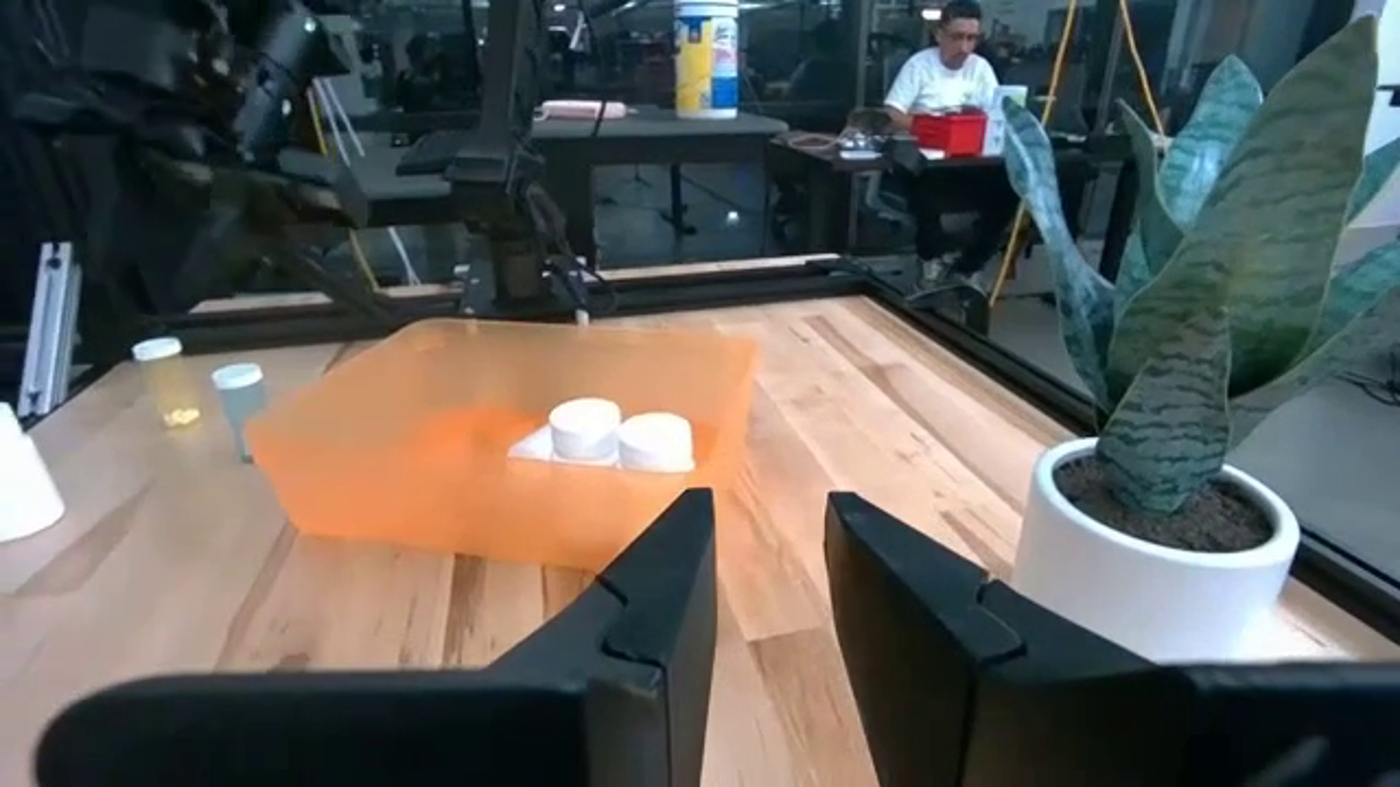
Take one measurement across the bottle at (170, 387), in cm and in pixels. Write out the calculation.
Physical span ≈ 6.4 cm
Edge pixels: (154, 340), (183, 425)
Apparent span = √((183 − 154)² + (425 − 340)²) = 90 px
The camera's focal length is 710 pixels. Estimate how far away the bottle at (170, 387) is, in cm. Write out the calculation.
Depth = focal length × physical span / apparent span = 710 × 6.4 / 90 = 50.5 cm
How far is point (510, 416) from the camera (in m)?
0.52
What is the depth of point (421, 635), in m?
0.32
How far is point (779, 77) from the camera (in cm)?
348.8
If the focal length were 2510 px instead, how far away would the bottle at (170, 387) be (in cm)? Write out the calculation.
Depth = focal length × physical span / apparent span = 2510 × 6.4 / 90 = 178.5 cm
